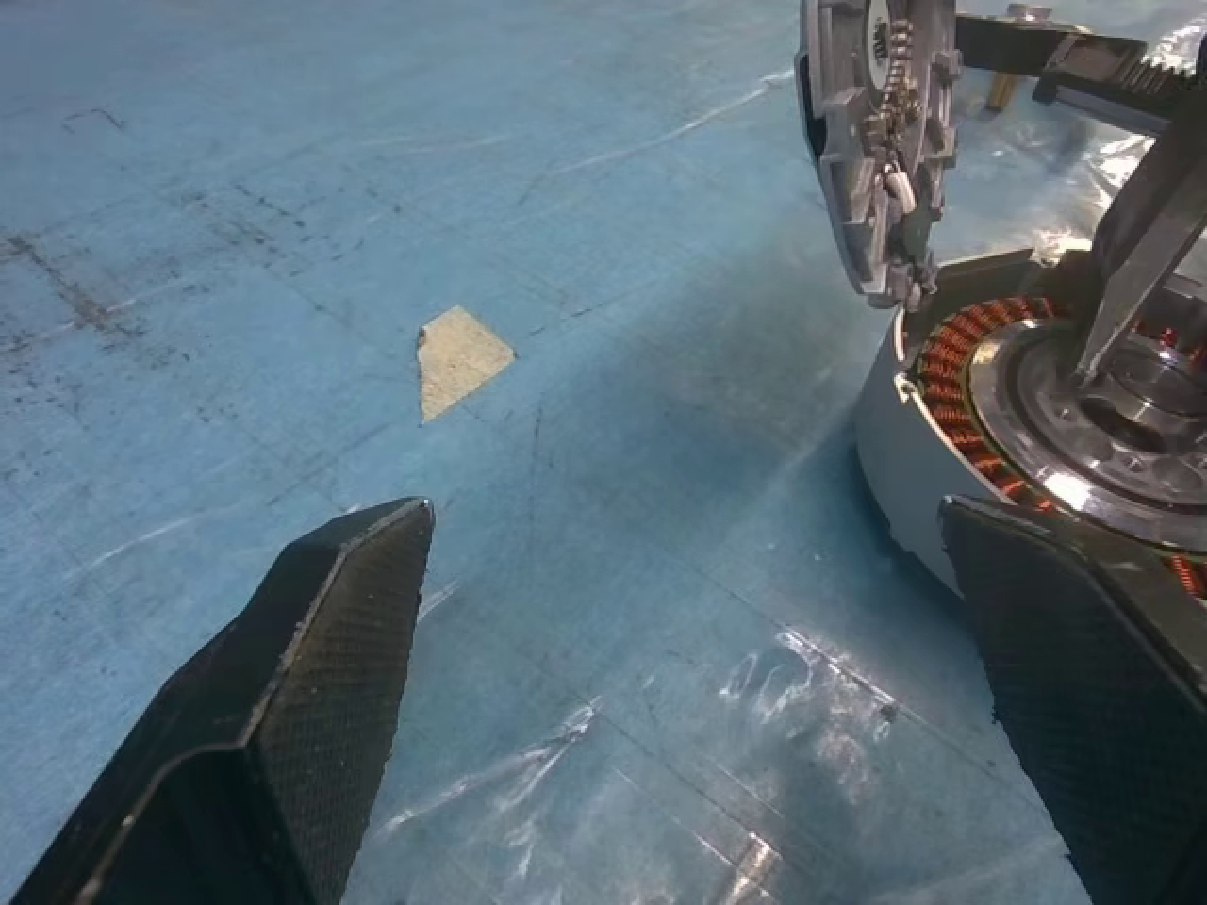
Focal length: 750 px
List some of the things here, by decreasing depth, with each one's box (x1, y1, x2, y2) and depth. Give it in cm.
- gray metal part: [854, 311, 1001, 592]; 13.1 cm
- gray metal part: [796, 0, 960, 307]; 12.8 cm
- gray metal part: [969, 321, 1207, 551]; 12.3 cm

